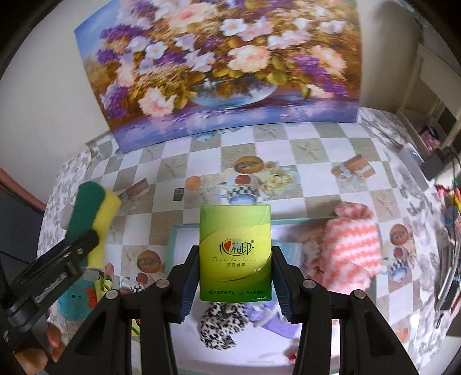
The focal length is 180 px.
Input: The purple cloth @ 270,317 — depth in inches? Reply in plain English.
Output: From the lens, the purple cloth @ 270,317 is about 7.5 inches away.
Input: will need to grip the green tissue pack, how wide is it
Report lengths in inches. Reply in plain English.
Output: The span of the green tissue pack from edge to edge is 1.7 inches.
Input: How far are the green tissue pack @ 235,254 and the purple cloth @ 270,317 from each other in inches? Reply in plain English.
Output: The Euclidean distance from the green tissue pack to the purple cloth @ 270,317 measures 6.0 inches.
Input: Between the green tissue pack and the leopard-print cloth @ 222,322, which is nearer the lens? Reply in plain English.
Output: Between the leopard-print cloth @ 222,322 and the green tissue pack, the one more in the foreground is the green tissue pack.
